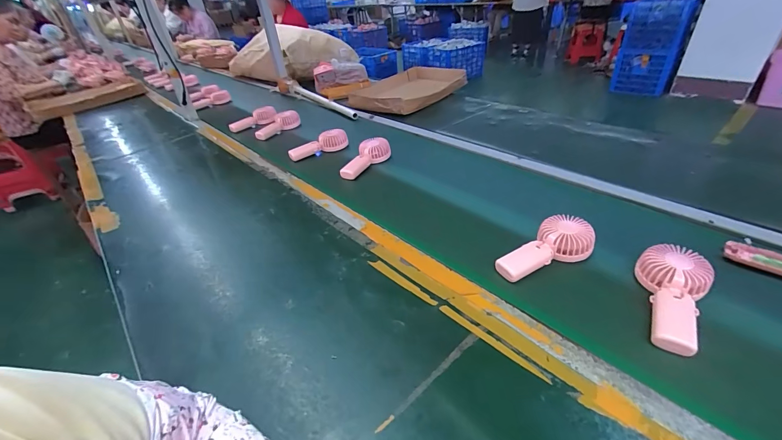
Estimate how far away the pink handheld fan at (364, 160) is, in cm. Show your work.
Edge pixels: (339, 172), (388, 142)
Actual size ~ 16.0 cm
Apparent size = sqrt((388 - 339)**2 + (172 - 142)**2) = 57 px
Focal length ~ 340 px
Depth = focal length * actual size / apparent size = 340 * 16.0 / 57 = 95.4 cm
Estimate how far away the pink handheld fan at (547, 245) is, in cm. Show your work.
Edge pixels: (494, 262), (594, 230)
Actual size ~ 17.6 cm
Apparent size = sqrt((594 - 494)**2 + (262 - 230)**2) = 105 px
Depth = focal length * actual size / apparent size = 340 * 17.6 / 105 = 57.0 cm
